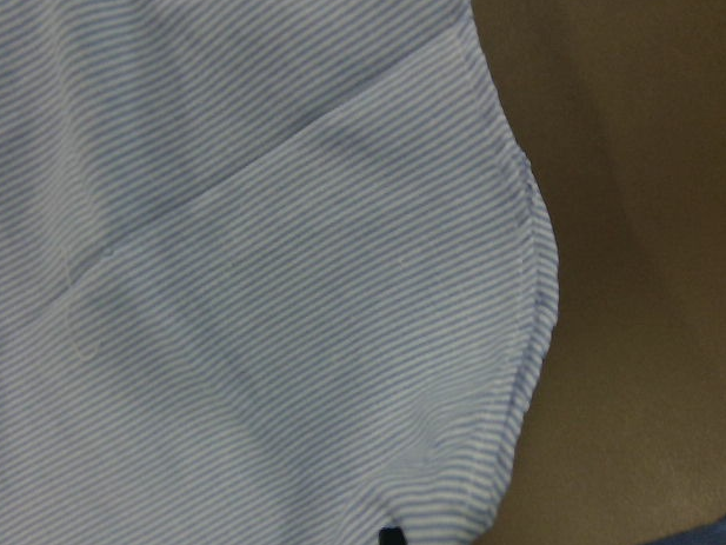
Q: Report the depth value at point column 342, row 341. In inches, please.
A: 7.1
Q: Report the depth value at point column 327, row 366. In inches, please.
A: 7.1
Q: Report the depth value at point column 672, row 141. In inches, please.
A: 6.7
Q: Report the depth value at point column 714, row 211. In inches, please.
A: 6.8
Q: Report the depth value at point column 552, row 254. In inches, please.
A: 6.5
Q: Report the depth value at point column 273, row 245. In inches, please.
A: 7.1
